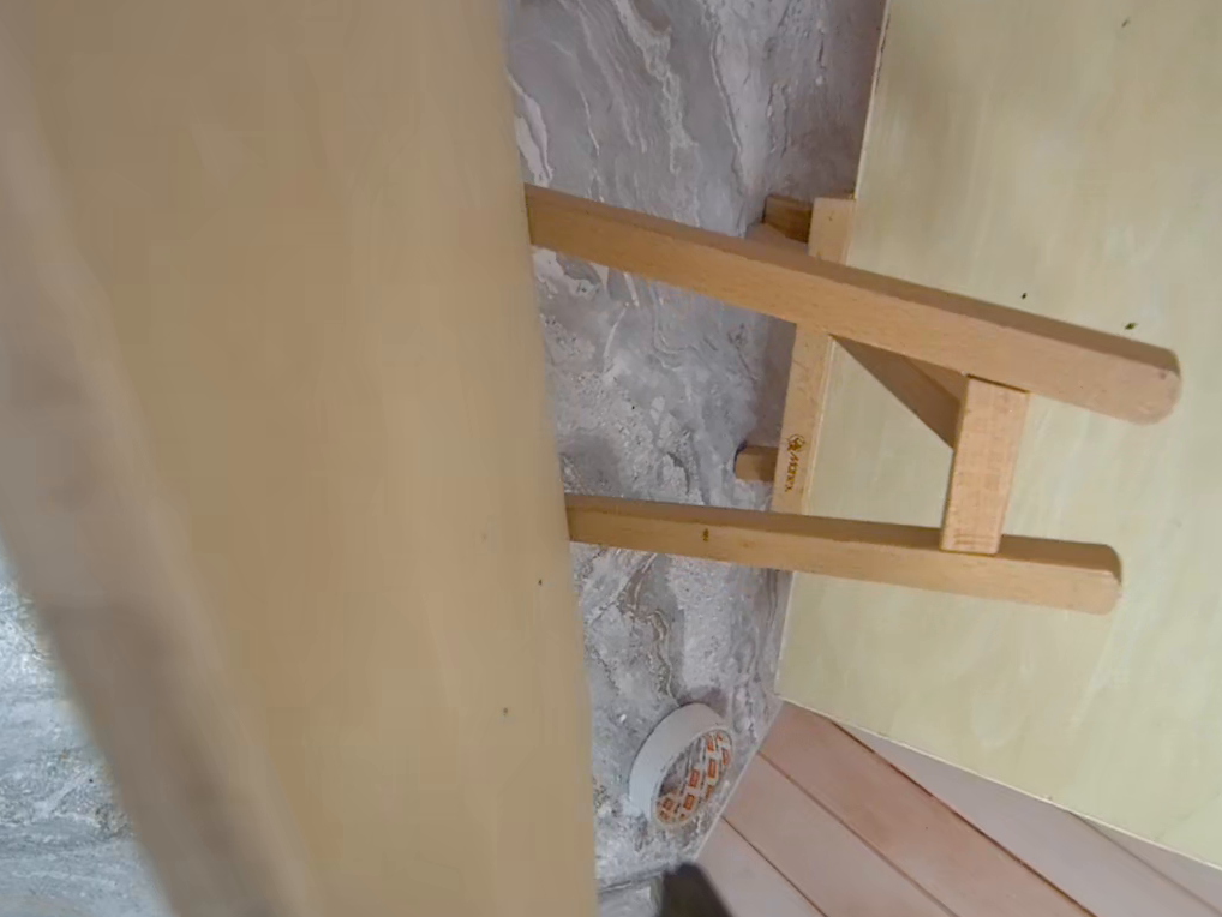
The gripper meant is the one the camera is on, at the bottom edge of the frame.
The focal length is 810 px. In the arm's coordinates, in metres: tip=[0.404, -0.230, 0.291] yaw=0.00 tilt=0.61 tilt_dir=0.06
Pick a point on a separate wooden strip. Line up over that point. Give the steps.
Separate wooden strip: pixel (875, 321)
Going straight down, the gripper lands at: (92, 323)
Error right in the image: about 0.165 m
Error up in the image: about 0.022 m
Image right, in the arm's axes = (cos(yaw), sin(yaw)) = (cos(0.00), sin(0.00)) = (1.000, 0.000)
Image up, in the arm's axes = (-sin(yaw), cos(yaw)) = (0.000, 1.000)
Move = error right * image right + error up * image up = 0.165 * (1.000, 0.000) + 0.022 * (0.000, 1.000) = (0.165, 0.022) m
New position = tip + move = (0.404, -0.230) + (0.165, 0.022) = (0.569, -0.208) m
Distance to move = sqrt(0.165^2 + 0.022^2) = 0.166 m
Lined up before moving (within 0.02 m)? 0.166 >= 0.02, so no
